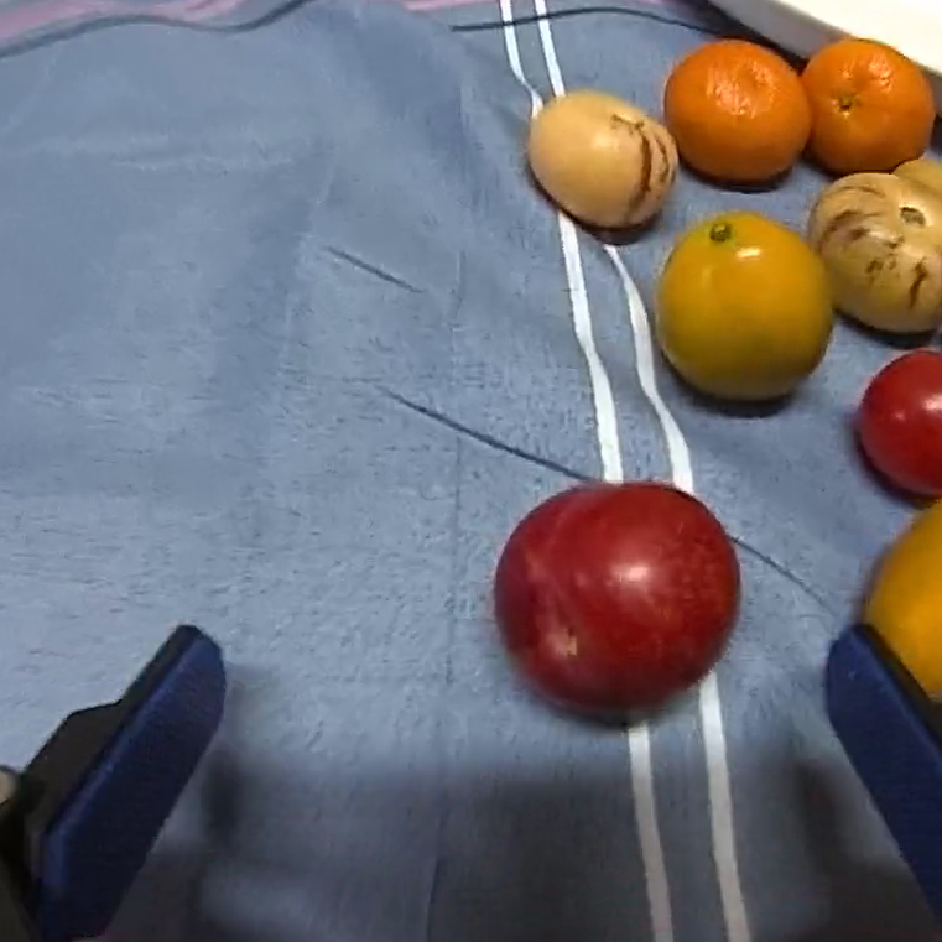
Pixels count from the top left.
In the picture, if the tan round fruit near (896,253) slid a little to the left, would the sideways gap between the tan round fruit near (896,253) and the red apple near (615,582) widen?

No.

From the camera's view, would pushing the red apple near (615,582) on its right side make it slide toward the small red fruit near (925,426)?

No.

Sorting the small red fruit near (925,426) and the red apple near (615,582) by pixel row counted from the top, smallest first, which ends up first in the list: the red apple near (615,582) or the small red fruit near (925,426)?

The small red fruit.

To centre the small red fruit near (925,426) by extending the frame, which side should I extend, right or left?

Right.

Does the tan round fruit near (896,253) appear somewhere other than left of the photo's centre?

Yes.

